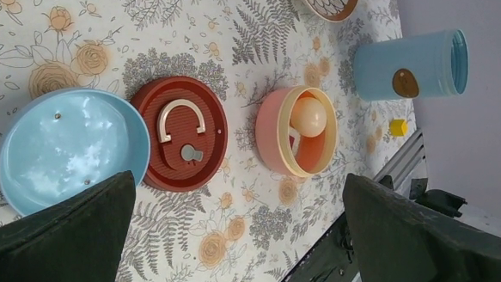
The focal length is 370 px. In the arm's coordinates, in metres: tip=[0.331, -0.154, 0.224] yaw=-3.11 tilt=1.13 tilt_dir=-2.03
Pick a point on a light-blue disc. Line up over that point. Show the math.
Light-blue disc: at (72, 146)
Where the gripper would land: (59, 169)
Gap right in the picture ≈ 0.008 m
Gap up in the picture ≈ 0.019 m
Picture right, in the arm's axes = (cos(yaw), sin(yaw)) = (cos(-3.11), sin(-3.11)) = (-1.000, -0.032)
Picture up, in the arm's axes = (-sin(yaw), cos(yaw)) = (0.032, -1.000)
Move = gap right · picture right + gap up · picture up = 0.008 · (-1.000, -0.032) + 0.019 · (0.032, -1.000) = (-0.007, -0.019) m
New position = tip + move = (0.331, -0.154) + (-0.007, -0.019) = (0.324, -0.173) m
Length of the move = √((-0.007)² + (-0.019)²) = 0.02025 m
Lined up before the move (within 0.02 m)? 0.02025 ≥ 0.02, so no
